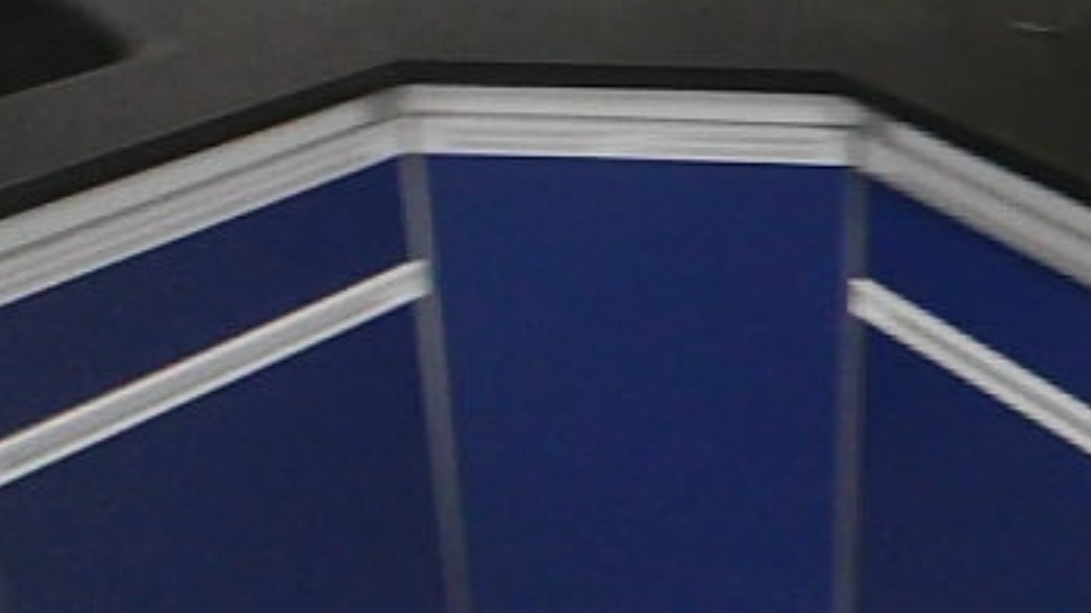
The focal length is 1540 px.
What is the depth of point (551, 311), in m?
1.371
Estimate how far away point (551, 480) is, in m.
1.450
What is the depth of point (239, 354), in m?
1.305
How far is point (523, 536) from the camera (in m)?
1.478
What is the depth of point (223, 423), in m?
1.314
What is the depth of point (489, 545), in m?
1.487
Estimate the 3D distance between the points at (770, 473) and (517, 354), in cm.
26.5
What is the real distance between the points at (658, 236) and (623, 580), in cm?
39.3
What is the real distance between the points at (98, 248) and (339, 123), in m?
0.210
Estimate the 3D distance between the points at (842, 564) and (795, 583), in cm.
9.5
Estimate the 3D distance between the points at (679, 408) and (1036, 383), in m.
0.378
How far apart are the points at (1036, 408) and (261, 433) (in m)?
0.669
